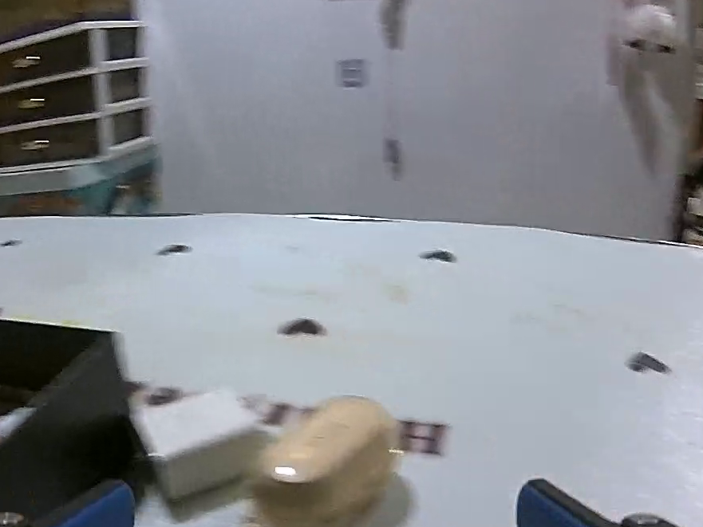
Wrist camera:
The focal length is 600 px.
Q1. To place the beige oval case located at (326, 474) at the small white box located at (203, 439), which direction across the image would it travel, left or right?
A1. Left

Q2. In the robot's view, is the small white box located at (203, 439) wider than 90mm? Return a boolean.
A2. False

